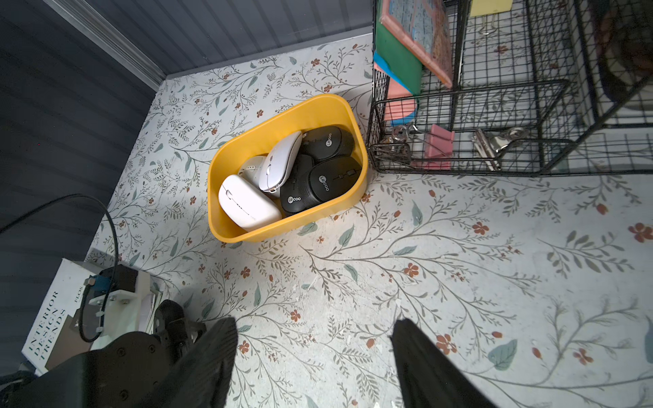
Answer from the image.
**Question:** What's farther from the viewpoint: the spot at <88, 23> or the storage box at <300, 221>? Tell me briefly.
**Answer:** Looks like the spot at <88, 23>.

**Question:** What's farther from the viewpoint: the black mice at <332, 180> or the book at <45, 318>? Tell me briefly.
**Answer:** Looks like the book.

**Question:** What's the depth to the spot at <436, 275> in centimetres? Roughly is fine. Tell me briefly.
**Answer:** The camera is 27 centimetres from the spot at <436, 275>.

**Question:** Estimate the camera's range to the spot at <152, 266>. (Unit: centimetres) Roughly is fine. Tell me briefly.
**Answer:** 45 centimetres.

